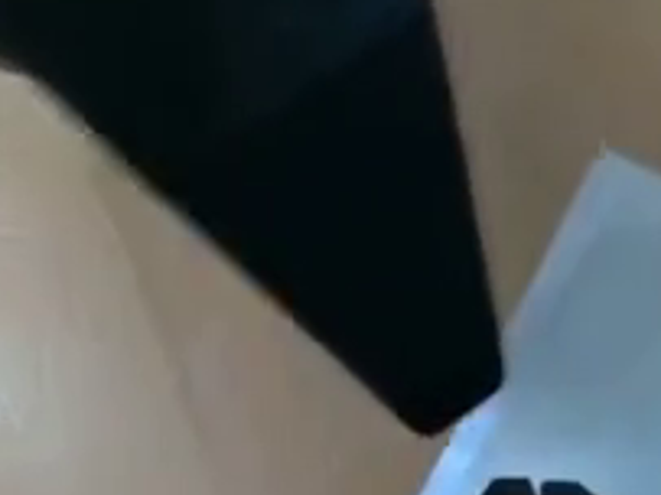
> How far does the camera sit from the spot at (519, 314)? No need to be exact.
I'd estimate 5 inches.
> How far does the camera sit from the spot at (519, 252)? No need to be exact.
I'd estimate 5 inches.
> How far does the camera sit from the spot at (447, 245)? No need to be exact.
I'd estimate 4 inches.
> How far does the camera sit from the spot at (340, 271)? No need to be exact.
I'd estimate 4 inches.
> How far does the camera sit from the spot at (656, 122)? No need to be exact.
I'd estimate 5 inches.
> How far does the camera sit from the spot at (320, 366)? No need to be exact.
I'd estimate 6 inches.
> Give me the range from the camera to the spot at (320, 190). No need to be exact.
I'd say 4 inches.
